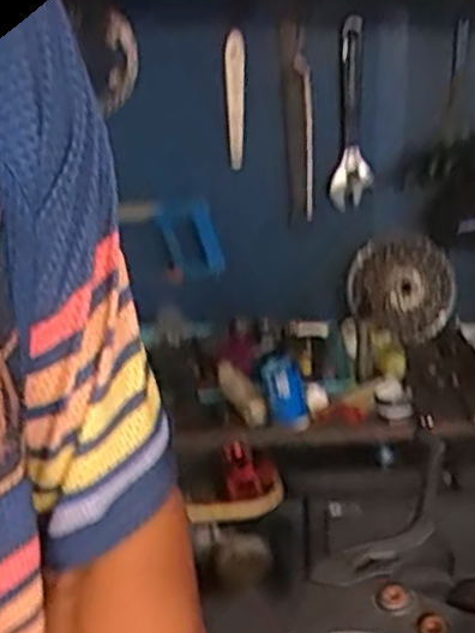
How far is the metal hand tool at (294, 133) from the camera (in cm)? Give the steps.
Edge pixels: (292, 21), (305, 220)
Physical size parallel to the image plane ≈ 32.9 cm
Apparent size = √((305 - 292)² + (220 - 21)²) = 199 px
Focal length ≈ 830 px
Depth = focal length · physical size / apparent size = 830 · 32.9 / 199 = 137.2 cm
